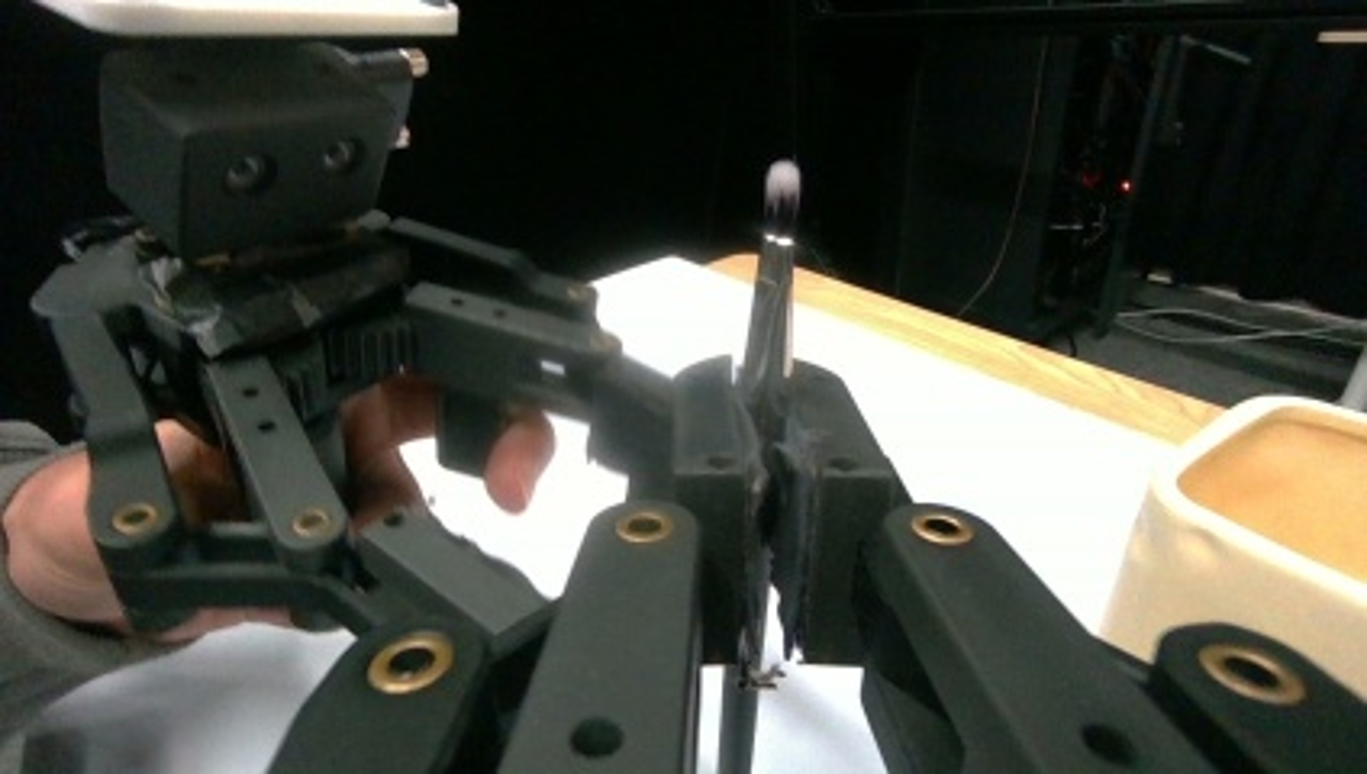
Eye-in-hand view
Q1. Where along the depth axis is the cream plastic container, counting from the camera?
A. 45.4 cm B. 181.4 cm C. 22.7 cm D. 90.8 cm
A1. C.

